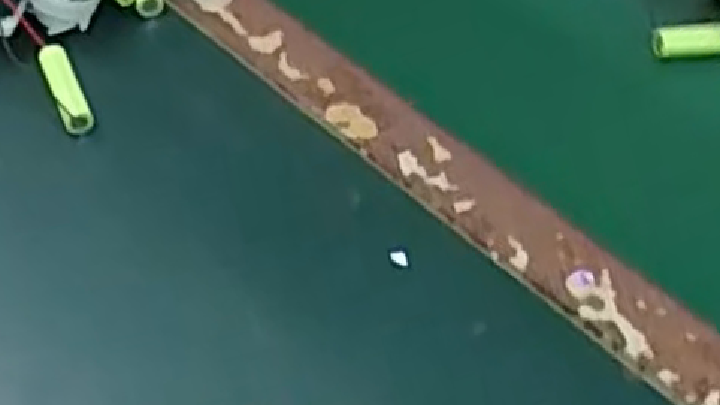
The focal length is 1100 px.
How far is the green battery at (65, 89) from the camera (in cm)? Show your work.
Opposite edges: (46, 44), (84, 135)
Real size ~ 5.1 cm
Apparent size = sqrt((84 - 46)**2 + (135 - 44)**2) = 99 px
Distance from the camera = focal length * real size / apparent size = 1100 * 5.1 / 99 = 56.7 cm
